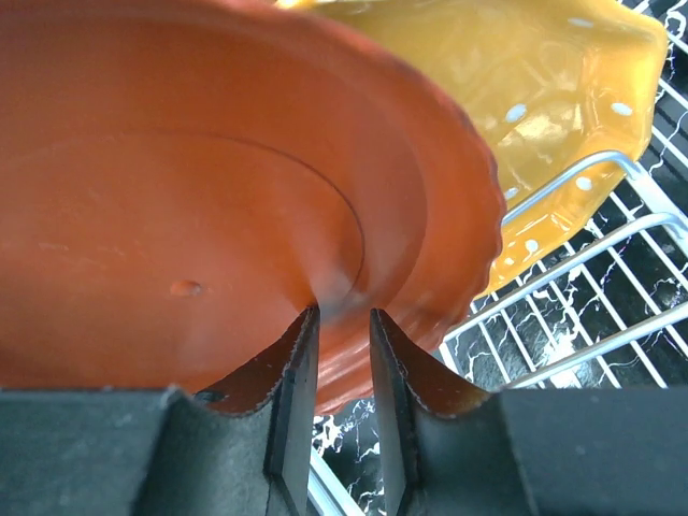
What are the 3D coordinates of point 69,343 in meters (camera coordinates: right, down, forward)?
(-0.082, 0.024, 0.123)

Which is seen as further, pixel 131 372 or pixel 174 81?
pixel 131 372

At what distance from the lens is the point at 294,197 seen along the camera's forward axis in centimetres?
10.7

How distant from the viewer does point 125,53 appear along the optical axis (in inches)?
2.83

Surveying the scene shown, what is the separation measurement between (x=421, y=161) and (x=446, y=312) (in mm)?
64

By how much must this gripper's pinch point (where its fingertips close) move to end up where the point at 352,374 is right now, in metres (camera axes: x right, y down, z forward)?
(0.003, 0.025, 0.018)

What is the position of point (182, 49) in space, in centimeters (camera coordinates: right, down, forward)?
(-3.0, -3.8, 7.4)

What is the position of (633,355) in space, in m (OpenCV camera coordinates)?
(0.220, 0.071, 0.321)

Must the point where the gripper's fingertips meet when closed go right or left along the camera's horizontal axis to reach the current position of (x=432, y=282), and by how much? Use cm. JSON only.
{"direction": "right", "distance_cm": 3.1}

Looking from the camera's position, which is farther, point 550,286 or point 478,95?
point 550,286

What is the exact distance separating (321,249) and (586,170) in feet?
0.373

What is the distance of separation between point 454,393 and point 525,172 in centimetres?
11.5

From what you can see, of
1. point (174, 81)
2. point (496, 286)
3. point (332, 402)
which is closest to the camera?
point (174, 81)

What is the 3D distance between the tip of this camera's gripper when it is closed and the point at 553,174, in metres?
0.099

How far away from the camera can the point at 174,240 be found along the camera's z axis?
107 millimetres

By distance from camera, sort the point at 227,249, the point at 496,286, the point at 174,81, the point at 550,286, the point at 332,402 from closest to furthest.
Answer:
the point at 174,81, the point at 227,249, the point at 332,402, the point at 496,286, the point at 550,286

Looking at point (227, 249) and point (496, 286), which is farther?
point (496, 286)

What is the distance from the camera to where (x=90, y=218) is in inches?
3.79

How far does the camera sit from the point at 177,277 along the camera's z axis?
11.7 centimetres

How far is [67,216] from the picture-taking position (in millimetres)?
94

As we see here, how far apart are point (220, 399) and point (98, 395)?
39 millimetres

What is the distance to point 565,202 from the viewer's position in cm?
18.4

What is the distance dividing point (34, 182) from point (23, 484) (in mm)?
77

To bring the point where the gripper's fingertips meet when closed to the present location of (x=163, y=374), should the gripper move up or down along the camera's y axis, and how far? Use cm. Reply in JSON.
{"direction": "down", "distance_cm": 2.0}

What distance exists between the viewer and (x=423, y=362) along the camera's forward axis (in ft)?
0.306

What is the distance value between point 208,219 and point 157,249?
1.6cm

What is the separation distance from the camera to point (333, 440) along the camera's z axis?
1.710ft
